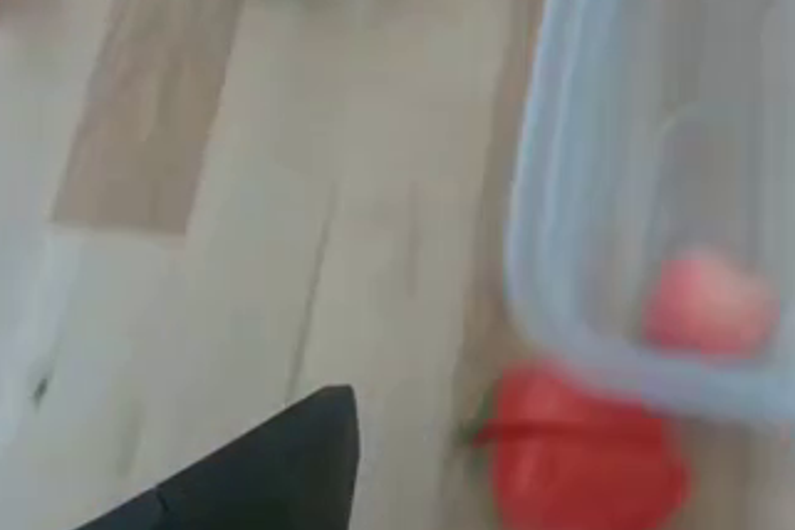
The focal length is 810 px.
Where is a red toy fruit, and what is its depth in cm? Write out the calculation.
Pixel: (588, 459)
Endpoints: (480, 432), (670, 516)
Size in the image = √((670 − 480)² + (516 − 432)²) = 208 px
Physical size ≈ 4.5 cm
Depth = focal length × physical size / size in the image = 810 × 4.5 / 208 = 17.5 cm
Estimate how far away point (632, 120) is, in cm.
23.4
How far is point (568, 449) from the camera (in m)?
0.169
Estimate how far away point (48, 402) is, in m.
0.230
